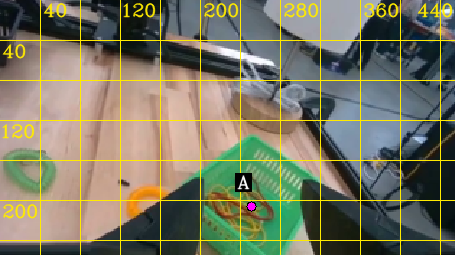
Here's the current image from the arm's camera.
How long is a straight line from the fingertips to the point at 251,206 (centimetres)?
24.6
